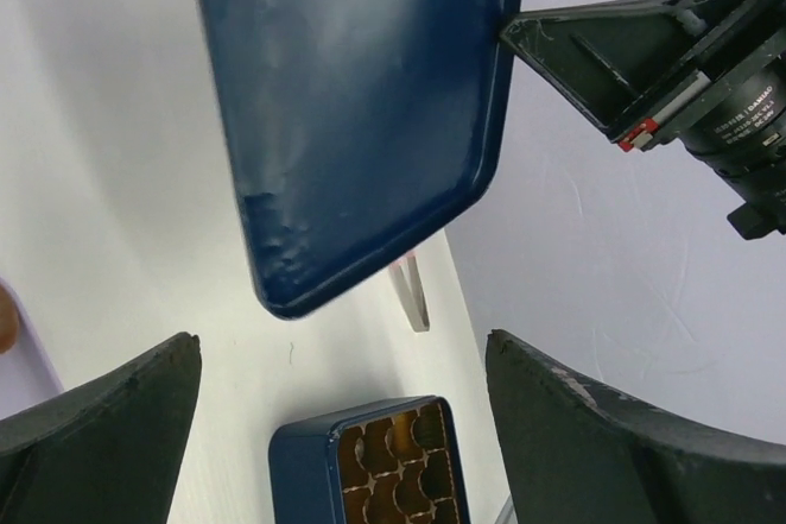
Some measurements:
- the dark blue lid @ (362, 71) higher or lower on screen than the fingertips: higher
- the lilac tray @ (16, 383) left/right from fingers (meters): 0.155 to the left
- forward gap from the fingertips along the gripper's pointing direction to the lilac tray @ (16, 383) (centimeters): 3.4
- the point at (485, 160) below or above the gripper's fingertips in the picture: above
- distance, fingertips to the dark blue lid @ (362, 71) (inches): 5.1
